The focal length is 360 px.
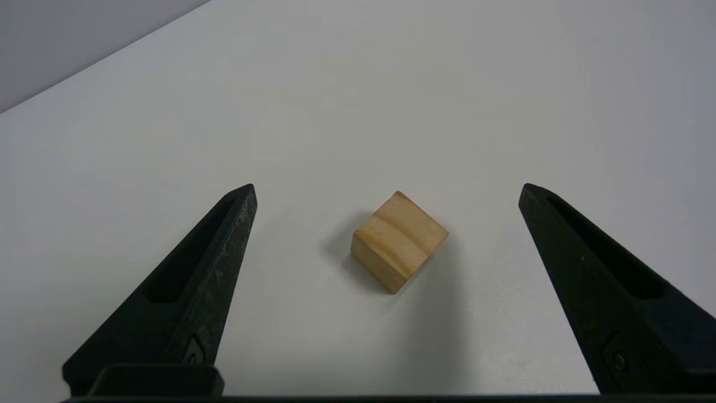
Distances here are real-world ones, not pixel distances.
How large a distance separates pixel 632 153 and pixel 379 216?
148 millimetres

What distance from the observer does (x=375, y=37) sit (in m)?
0.208

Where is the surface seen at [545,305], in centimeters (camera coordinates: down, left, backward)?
(4.2, -7.8, -14.8)

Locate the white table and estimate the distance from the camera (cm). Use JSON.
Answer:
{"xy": [503, 111], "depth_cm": 19.1}

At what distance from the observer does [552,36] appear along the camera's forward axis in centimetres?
22.0

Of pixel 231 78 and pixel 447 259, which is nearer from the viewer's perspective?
pixel 447 259

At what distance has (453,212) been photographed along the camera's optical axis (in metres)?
0.163

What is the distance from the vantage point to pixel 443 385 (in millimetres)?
133

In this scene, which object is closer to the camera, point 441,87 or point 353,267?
point 353,267

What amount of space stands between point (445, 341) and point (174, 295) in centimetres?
10.2

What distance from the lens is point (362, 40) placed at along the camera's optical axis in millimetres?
207

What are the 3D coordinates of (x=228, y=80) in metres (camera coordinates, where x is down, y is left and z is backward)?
(-0.064, 0.067, -0.187)

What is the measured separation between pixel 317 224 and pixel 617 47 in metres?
0.216

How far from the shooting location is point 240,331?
0.137 m

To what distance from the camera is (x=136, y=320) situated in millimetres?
69

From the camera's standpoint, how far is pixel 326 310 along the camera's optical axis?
0.142 meters

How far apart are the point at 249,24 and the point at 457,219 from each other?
0.523 ft

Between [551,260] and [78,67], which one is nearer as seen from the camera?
[551,260]
